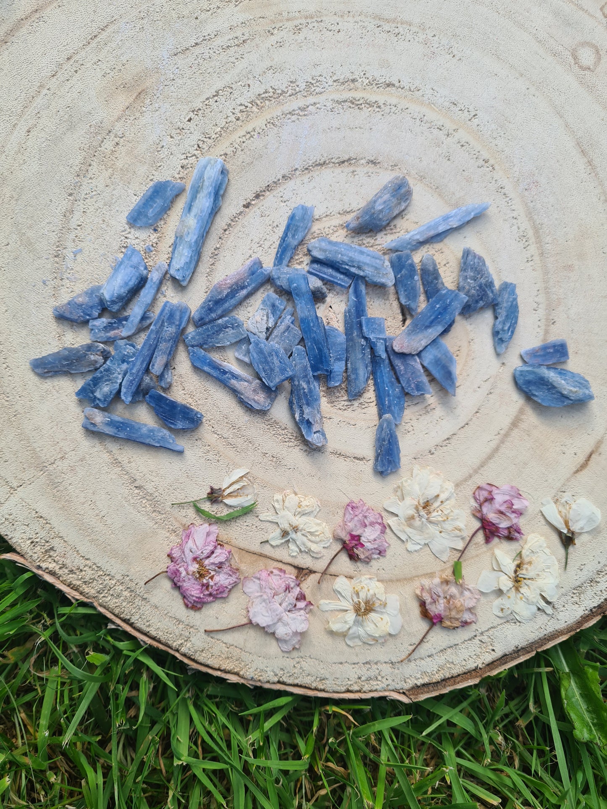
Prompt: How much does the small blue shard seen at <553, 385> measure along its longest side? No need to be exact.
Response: About 3cm.

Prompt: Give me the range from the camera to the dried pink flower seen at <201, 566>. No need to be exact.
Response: About 20cm.

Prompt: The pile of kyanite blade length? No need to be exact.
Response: About 19cm.

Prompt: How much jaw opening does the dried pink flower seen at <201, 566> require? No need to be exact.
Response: About 3cm.

